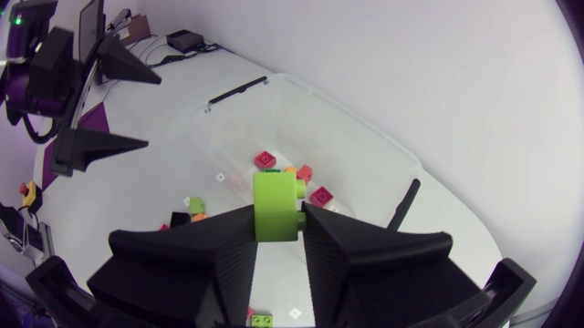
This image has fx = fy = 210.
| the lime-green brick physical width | 2.0 centimetres |
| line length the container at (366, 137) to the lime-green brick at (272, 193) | 23.2 centimetres |
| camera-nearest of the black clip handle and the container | the black clip handle |
